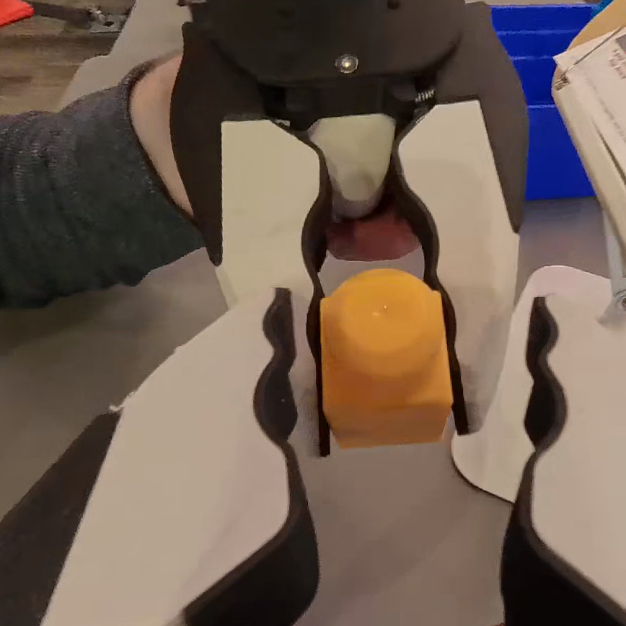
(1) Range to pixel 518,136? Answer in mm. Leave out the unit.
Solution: 160
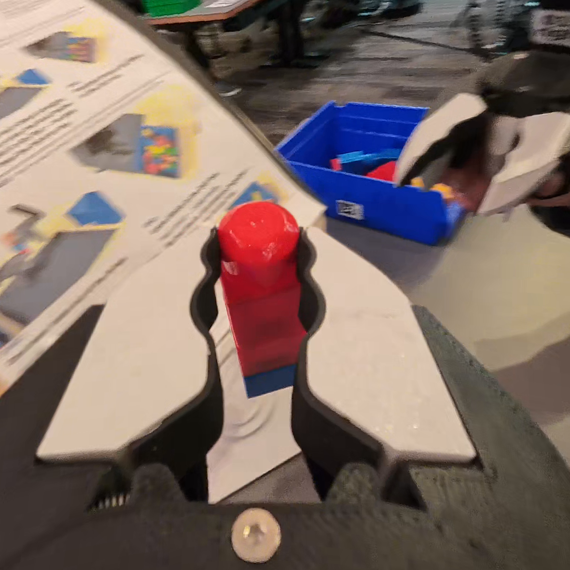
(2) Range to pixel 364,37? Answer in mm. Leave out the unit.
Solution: 3374
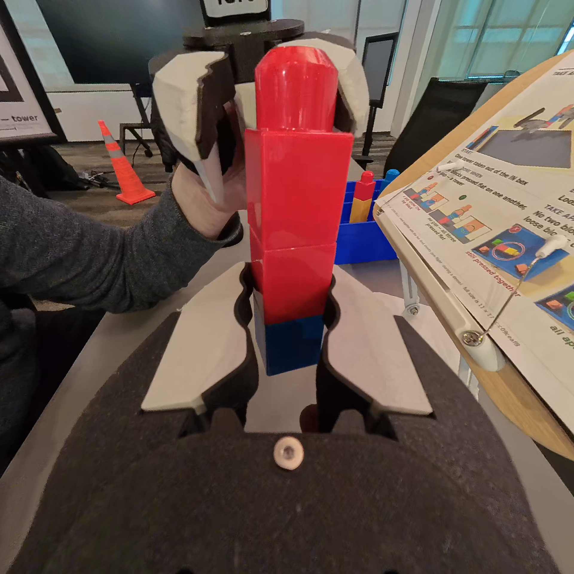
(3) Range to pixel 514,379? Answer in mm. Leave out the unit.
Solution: 150
